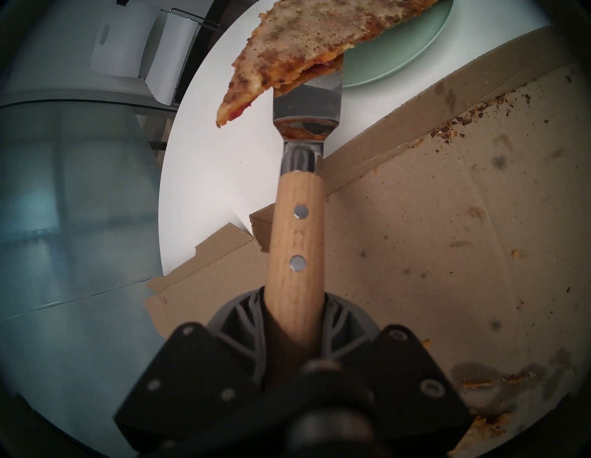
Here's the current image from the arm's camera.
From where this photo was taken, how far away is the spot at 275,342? About 9 cm.
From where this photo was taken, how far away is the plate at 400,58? About 16 cm.
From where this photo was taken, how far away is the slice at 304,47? About 12 cm.
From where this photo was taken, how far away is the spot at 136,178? About 98 cm.
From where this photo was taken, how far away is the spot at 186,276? About 44 cm.
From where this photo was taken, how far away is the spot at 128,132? About 116 cm.
